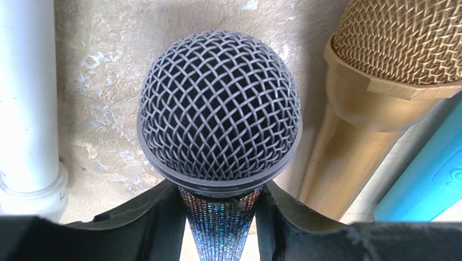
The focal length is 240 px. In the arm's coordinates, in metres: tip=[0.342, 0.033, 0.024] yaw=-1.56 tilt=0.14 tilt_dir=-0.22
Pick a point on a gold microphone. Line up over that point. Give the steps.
Gold microphone: at (393, 49)
Spot straight below the gripper: (222, 170)
Error right in the picture: about 0.054 m
Error up in the picture: about 0.089 m
Picture right, in the arm's axes = (cos(yaw), sin(yaw)) = (cos(-1.56), sin(-1.56)) = (0.011, -1.000)
Picture up, in the arm's axes = (-sin(yaw), cos(yaw)) = (1.000, 0.011)
Move = error right * picture right + error up * picture up = 0.054 * (0.011, -1.000) + 0.089 * (1.000, 0.011) = (0.090, -0.053) m
New position = tip + move = (0.342, 0.033) + (0.090, -0.053) = (0.432, -0.020) m
Distance to move = sqrt(0.090^2 + (-0.053)^2) = 0.104 m
Lined up to begin with (within 0.02 m)? 0.104 >= 0.02, so no
